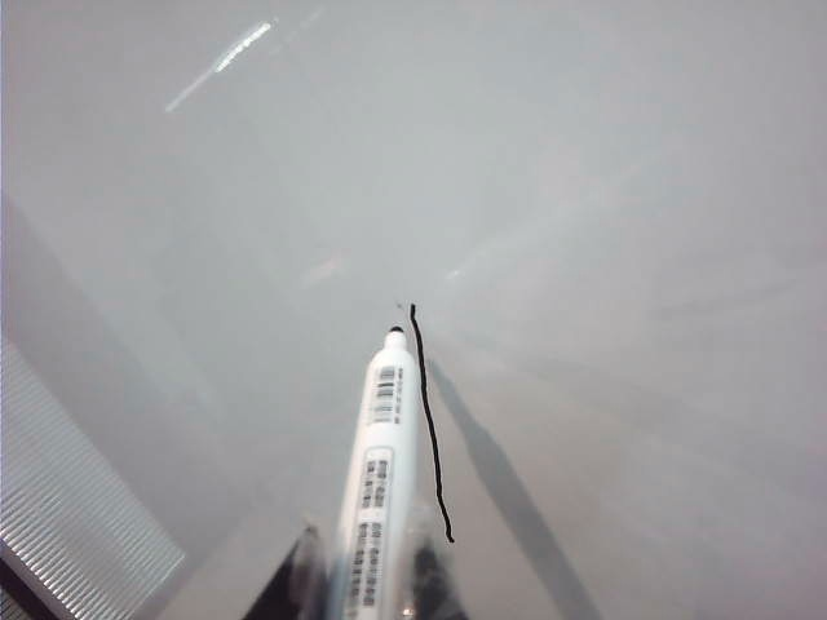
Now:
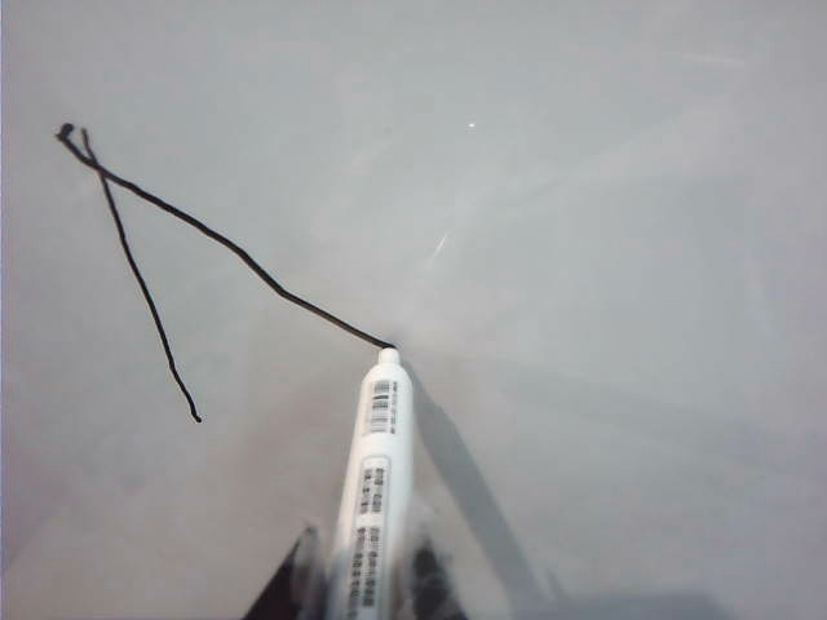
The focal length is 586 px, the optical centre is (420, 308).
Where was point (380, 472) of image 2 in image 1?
moved
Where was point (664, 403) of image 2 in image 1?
out of view
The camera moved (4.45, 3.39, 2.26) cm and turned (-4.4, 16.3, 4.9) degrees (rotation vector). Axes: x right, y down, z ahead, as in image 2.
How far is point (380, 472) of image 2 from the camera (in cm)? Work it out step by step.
In image 1: it moved, so can't triangulate
Estimated depth ~ 12.0 cm
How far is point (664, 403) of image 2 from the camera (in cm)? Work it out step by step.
In image 1: out of view, so can't triangulate
Estimated depth ~ 17.9 cm
